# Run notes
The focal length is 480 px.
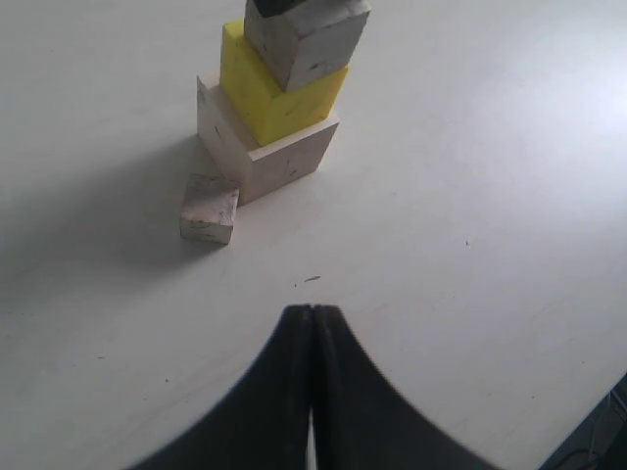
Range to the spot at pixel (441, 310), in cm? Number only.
40.9
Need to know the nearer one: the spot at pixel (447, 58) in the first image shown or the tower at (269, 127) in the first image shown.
tower at (269, 127) in the first image shown
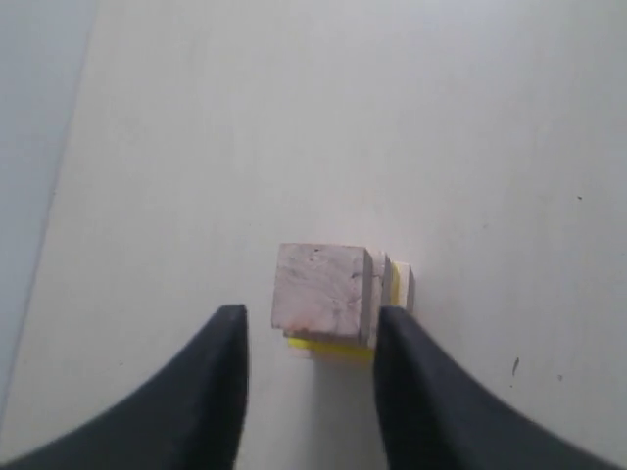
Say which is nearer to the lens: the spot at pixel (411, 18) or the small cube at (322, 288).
small cube at (322, 288)
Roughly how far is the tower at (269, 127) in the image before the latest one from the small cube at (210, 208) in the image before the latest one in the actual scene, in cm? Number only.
7.9
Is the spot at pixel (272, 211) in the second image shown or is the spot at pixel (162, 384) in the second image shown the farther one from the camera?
spot at pixel (272, 211) in the second image shown
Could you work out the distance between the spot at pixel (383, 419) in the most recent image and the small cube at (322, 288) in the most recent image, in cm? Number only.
10.4
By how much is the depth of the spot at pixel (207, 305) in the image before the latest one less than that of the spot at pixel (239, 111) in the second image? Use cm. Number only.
13.5
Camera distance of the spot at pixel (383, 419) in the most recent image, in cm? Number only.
10.6
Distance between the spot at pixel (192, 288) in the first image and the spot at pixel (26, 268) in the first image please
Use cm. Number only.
11.7
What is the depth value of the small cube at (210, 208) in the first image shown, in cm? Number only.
35.9
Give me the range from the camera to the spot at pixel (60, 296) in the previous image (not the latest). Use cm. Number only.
35.0
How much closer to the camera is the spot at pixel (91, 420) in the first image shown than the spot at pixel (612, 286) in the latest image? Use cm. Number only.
5.9
